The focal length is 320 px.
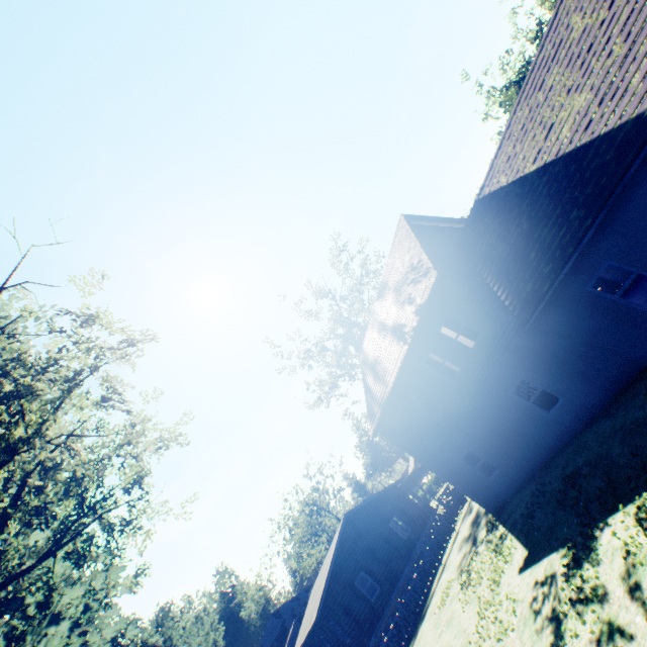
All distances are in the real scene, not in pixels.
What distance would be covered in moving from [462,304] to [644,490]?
293 inches

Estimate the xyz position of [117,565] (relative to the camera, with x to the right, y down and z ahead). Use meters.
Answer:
(-8.13, 9.57, 12.79)

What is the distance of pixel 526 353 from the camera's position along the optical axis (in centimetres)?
1207

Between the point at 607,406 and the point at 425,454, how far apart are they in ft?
28.9

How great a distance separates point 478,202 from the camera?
50.2ft

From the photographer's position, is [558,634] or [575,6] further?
[575,6]

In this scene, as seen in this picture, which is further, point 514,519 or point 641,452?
point 514,519

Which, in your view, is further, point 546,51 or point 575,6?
point 546,51

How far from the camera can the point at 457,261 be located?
15258mm

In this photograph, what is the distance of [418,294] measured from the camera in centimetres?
1439

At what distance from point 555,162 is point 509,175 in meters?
2.52

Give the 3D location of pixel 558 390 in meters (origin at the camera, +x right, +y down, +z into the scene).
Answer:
(8.64, 2.47, 11.90)

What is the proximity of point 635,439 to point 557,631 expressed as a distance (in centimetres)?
493

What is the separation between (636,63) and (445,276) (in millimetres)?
7753

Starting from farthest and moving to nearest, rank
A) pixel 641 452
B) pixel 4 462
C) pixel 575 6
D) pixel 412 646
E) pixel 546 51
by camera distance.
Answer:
pixel 412 646, pixel 546 51, pixel 575 6, pixel 4 462, pixel 641 452

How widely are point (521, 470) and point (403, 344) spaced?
742 centimetres

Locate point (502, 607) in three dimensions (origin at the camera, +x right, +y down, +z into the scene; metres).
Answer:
(5.47, 8.65, 9.87)

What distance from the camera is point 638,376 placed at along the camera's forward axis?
10.1m

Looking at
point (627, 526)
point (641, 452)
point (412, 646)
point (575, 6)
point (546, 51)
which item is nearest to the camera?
point (627, 526)

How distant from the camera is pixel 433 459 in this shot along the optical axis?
17.3 m

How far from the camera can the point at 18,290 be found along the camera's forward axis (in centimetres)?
1675

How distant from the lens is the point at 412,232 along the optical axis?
52.8 ft

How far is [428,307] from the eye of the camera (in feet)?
44.0
